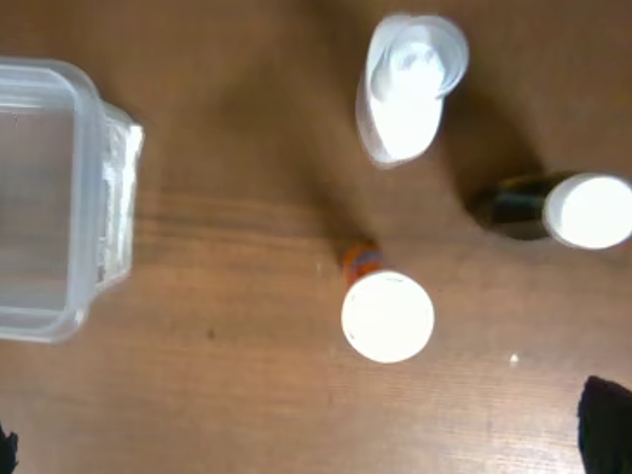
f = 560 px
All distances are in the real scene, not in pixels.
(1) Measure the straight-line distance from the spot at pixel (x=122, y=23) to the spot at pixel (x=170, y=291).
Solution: Around 17 centimetres, point to point.
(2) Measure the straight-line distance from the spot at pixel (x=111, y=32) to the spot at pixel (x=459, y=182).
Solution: Around 24 centimetres, point to point.
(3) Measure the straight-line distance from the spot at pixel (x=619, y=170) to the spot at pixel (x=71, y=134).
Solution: Around 34 centimetres, point to point.
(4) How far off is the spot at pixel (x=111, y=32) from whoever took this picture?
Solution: Estimated at 34 centimetres.
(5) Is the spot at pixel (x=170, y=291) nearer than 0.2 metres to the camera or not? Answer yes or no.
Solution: no
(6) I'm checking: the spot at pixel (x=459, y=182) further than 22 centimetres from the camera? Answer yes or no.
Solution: yes
